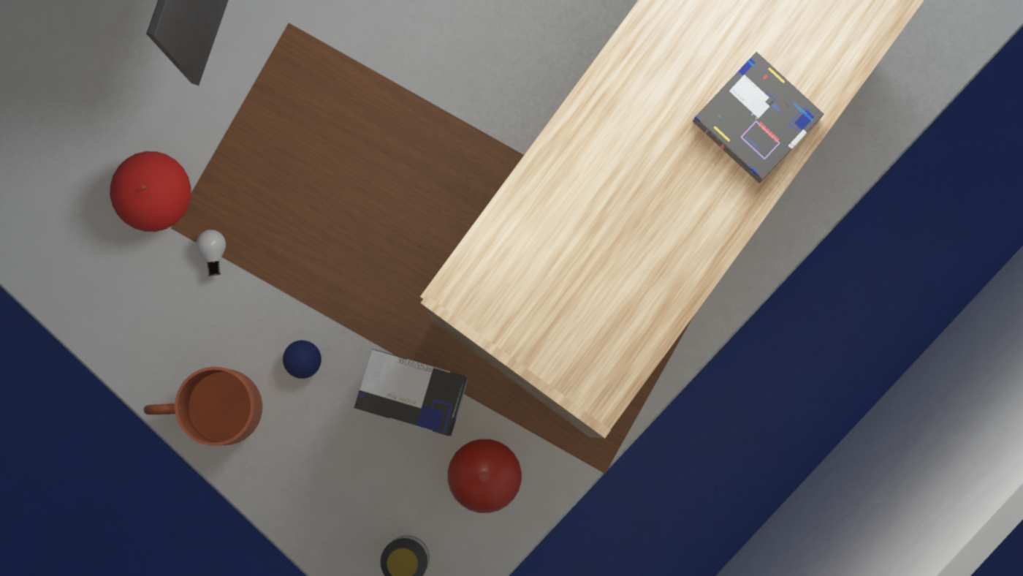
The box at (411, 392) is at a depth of 2.63 m.
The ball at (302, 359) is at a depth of 2.75 m.
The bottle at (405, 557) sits 2.66 m from the camera.
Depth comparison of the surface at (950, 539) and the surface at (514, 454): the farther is the surface at (514, 454).
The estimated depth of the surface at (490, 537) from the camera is 2.78 m.
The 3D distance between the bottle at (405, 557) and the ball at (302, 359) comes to 0.24 m.
